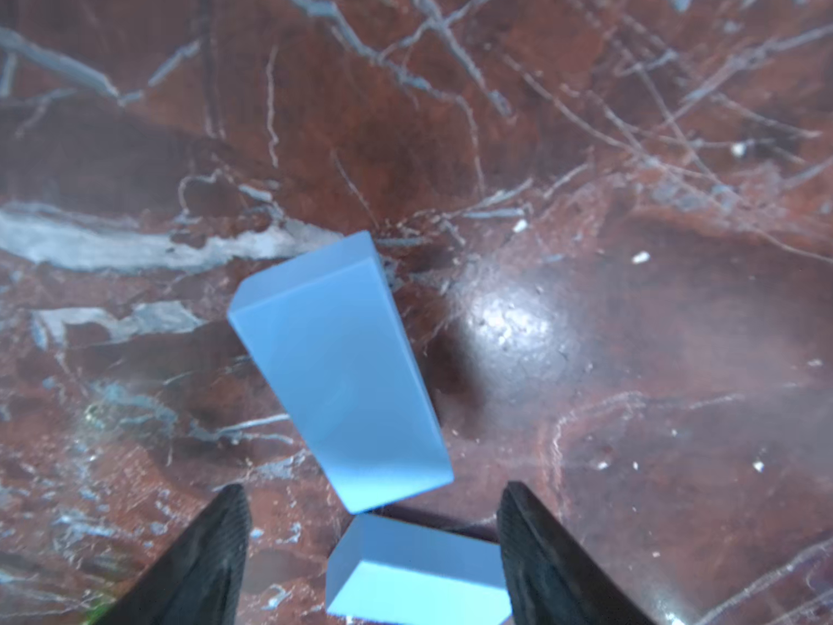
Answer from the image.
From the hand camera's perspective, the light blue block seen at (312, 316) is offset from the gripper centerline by 54 millimeters up.
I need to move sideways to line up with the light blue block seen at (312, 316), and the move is 12 millimeters left.
